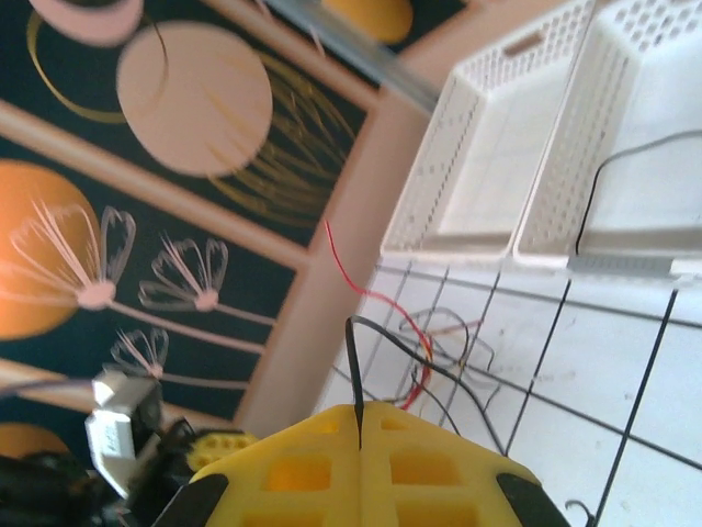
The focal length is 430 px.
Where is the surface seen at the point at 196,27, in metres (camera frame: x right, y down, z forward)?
(-0.260, -0.406, 0.727)

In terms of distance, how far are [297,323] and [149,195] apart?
0.35 m

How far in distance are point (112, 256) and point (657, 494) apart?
0.74 m

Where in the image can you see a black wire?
(351, 356)

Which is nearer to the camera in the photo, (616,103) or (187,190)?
(616,103)

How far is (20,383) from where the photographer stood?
2.148ft

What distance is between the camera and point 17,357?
2.133 ft

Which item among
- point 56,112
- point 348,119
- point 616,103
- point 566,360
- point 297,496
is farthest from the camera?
point 348,119

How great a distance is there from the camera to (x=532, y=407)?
427 millimetres

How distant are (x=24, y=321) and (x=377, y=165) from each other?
0.67m

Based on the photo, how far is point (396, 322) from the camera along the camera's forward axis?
0.69 m

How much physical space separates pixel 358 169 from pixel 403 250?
323 millimetres

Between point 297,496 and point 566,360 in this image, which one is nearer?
point 297,496

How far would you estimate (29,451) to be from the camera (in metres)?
0.67

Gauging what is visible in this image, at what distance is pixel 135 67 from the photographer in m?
0.69

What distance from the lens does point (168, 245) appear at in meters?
0.73

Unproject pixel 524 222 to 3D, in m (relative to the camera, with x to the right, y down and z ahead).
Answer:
(0.170, -0.045, 0.421)

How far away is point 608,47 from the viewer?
0.46 meters
